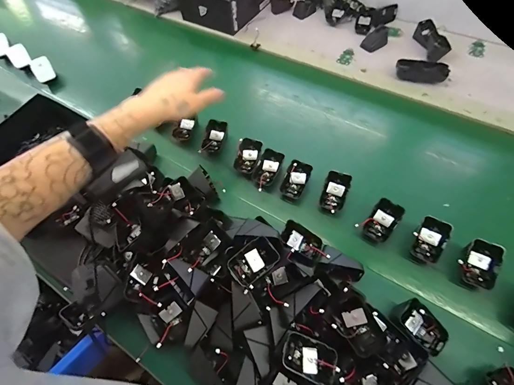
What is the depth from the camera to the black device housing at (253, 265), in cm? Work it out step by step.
Opposite edges: (233, 278), (273, 245)
Physical span parallel to the image plane ~ 7.2 cm
Span in the image = sqrt((273 - 233)**2 + (278 - 245)**2) = 52 px
Focal length ~ 270 px
Depth = focal length * physical span / span in the image = 270 * 7.2 / 52 = 37.4 cm
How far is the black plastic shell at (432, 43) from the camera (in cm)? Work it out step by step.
Opposite edges: (419, 22), (442, 57)
Physical span parallel to the image plane ~ 10.6 cm
Span in the image = sqrt((442 - 419)**2 + (57 - 22)**2) = 42 px
Depth = focal length * physical span / span in the image = 270 * 10.6 / 42 = 68.1 cm
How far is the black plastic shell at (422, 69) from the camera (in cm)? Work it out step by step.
Opposite edges: (395, 69), (449, 74)
Physical span parallel to the image plane ~ 12.2 cm
Span in the image = sqrt((449 - 395)**2 + (74 - 69)**2) = 54 px
Depth = focal length * physical span / span in the image = 270 * 12.2 / 54 = 61.0 cm
